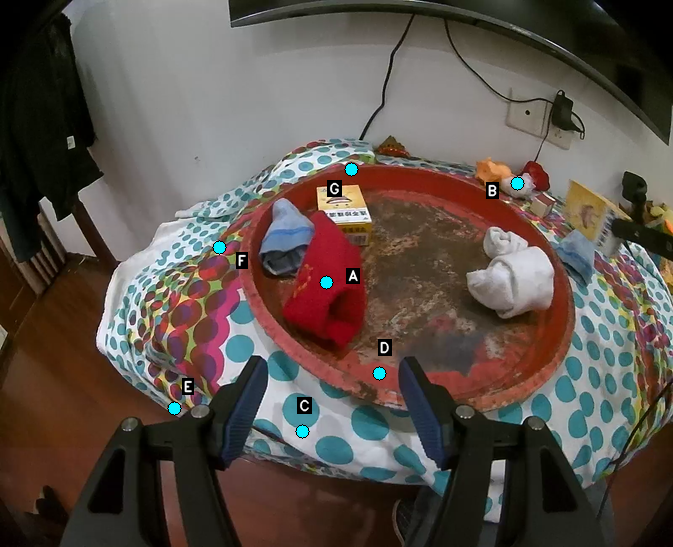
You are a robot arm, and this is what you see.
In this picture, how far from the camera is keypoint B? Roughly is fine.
I'd say 33 cm.
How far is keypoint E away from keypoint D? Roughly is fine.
45 cm or so.
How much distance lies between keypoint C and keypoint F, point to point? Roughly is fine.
I get 21 cm.
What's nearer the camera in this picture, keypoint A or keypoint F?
That would be keypoint A.
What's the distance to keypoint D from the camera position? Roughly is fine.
Approximately 17 cm.
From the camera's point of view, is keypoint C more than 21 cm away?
no
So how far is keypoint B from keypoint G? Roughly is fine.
I'd say 29 cm.
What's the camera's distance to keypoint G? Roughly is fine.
Approximately 32 cm.
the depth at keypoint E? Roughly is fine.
Depth: 40 cm.
